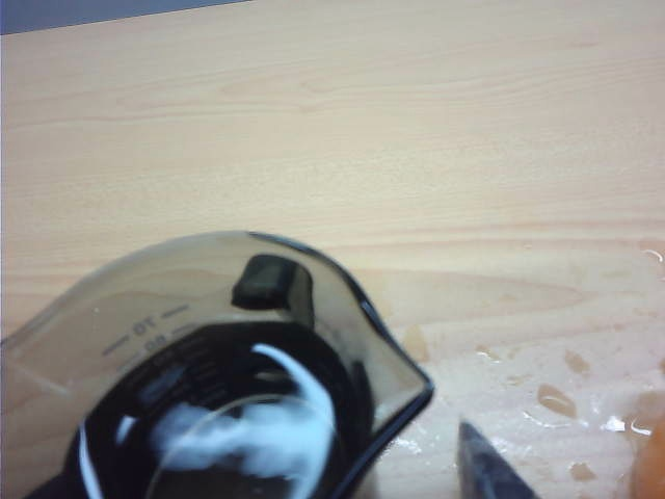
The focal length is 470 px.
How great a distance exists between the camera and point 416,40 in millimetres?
312

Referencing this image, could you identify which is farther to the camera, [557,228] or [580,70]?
[580,70]

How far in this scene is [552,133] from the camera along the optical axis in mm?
211

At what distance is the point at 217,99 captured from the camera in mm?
280

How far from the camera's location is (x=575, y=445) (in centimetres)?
11.2

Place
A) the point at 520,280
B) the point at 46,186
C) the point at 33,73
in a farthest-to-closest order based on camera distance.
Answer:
1. the point at 33,73
2. the point at 46,186
3. the point at 520,280

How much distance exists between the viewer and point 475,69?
0.883 ft

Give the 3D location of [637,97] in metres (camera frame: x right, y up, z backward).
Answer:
(0.143, 0.072, -0.226)

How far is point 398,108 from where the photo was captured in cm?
24.6

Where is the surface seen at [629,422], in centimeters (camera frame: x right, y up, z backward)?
(7.0, -4.2, -11.4)

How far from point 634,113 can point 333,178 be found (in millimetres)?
141

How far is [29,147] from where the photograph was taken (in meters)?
0.26

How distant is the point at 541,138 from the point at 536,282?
0.290 ft

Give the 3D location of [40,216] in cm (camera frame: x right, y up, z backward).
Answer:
(-13.1, 1.4, -20.9)

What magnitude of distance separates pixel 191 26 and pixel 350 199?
0.931ft

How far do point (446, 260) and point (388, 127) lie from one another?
9.7 cm

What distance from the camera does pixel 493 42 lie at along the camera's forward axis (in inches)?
11.65

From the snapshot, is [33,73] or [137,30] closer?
[33,73]

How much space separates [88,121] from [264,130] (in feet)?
0.37

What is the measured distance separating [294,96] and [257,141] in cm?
5.0

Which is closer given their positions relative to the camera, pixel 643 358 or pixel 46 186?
pixel 643 358

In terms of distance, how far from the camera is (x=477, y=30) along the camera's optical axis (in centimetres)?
31.2

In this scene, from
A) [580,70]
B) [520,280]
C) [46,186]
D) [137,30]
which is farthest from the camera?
[137,30]
